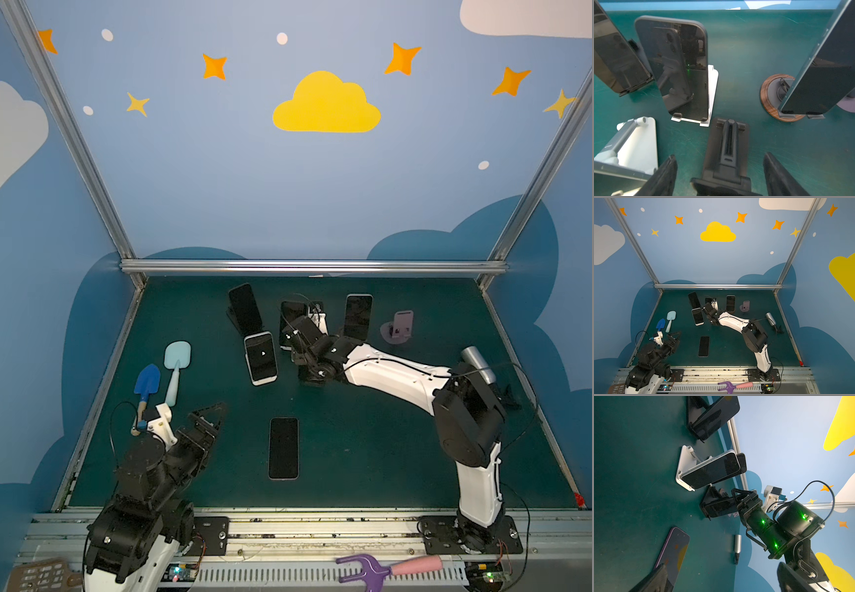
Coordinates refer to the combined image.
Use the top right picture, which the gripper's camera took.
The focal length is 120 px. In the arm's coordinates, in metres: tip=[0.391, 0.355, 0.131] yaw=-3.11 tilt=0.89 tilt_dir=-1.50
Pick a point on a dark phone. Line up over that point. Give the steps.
Dark phone: pixel (727, 192)
Going straight down, the gripper lands at: (717, 157)
Gap right in the image ≈ 0.009 m
Gap up in the image ≈ -0.025 m
Image right, in the arm's axes = (cos(yaw), sin(yaw)) = (cos(-3.11), sin(-3.11)) = (-1.000, -0.032)
Image up, in the arm's axes = (-sin(yaw), cos(yaw)) = (0.032, -1.000)
Move = gap right × image right + gap up × image up = 0.009 × (-1.000, -0.032) + (-0.025) × (0.032, -1.000) = (-0.010, 0.025) m
New position = tip + move = (0.391, 0.355) + (-0.010, 0.025) = (0.381, 0.380) m
Length of the move = √((-0.010)² + 0.025²) = 0.027 m
Lined up before moving (within 0.02 m)? 0.027 ≥ 0.02, so no
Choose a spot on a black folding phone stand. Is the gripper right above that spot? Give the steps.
Black folding phone stand: pixel (727, 138)
Going straight down, the gripper lands at: (717, 157)
Gap right in the image ≈ 0.013 m
Gap up in the image ≈ 0.021 m
Image right, in the arm's axes = (cos(yaw), sin(yaw)) = (cos(-3.11), sin(-3.11)) = (-1.000, -0.032)
Image up, in the arm's axes = (-sin(yaw), cos(yaw)) = (0.032, -1.000)
Move = gap right × image right + gap up × image up = 0.013 × (-1.000, -0.032) + 0.021 × (0.032, -1.000) = (-0.012, -0.021) m
New position = tip + move = (0.391, 0.355) + (-0.012, -0.021) = (0.379, 0.334) m
Length of the move = √((-0.012)² + (-0.021)²) = 0.024 m
Lined up (within 0.02 m)? 0.024 ≥ 0.02, so no
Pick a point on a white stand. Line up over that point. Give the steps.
White stand: pixel (712, 87)
Going straight down, the gripper lands at: (717, 157)
Gap right in the image ≈ -0.012 m
Gap up in the image ≈ 0.117 m
Image right, in the arm's axes = (cos(yaw), sin(yaw)) = (cos(-3.11), sin(-3.11)) = (-1.000, -0.032)
Image up, in the arm's axes = (-sin(yaw), cos(yaw)) = (0.032, -1.000)
Move = gap right × image right + gap up × image up = -0.012 × (-1.000, -0.032) + 0.117 × (0.032, -1.000) = (0.016, -0.117) m
New position = tip + move = (0.391, 0.355) + (0.016, -0.117) = (0.407, 0.238) m
Length of the move = √(0.016² + (-0.117)²) = 0.118 m
Lined up before moving (within 0.02 m)? 0.118 ≥ 0.02, so no
